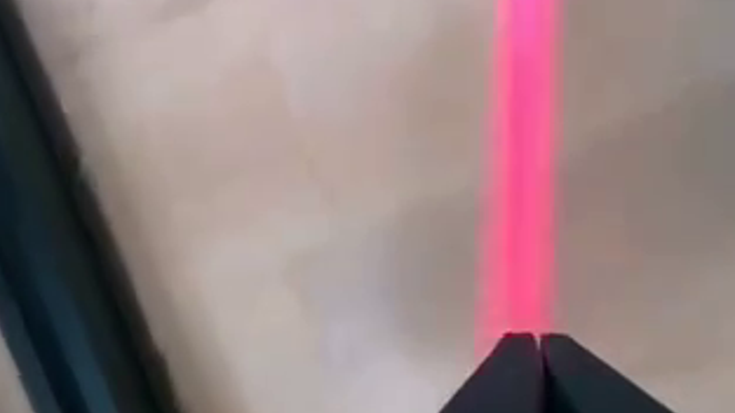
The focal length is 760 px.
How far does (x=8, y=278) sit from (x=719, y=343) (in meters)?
0.148

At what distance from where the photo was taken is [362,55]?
0.158 metres

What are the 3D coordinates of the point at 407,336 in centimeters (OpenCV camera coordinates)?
(0.9, 2.7, 15.9)

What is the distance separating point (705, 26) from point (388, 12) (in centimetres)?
6.2

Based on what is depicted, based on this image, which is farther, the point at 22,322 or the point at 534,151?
the point at 22,322

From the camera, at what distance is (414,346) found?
0.159 m

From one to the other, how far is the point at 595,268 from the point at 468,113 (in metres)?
0.040

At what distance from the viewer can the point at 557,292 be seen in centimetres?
14.8

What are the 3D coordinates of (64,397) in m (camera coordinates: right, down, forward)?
(-0.064, 0.041, 0.170)

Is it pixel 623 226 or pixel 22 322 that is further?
pixel 22 322

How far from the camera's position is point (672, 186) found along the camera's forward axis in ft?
0.457

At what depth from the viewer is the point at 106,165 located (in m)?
0.180

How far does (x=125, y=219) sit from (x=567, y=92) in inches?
3.99

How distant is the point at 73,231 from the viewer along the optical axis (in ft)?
0.566

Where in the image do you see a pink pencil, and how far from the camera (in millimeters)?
[524, 71], 147 millimeters

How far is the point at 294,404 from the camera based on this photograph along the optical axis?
16.9 cm

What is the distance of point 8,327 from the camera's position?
0.568ft
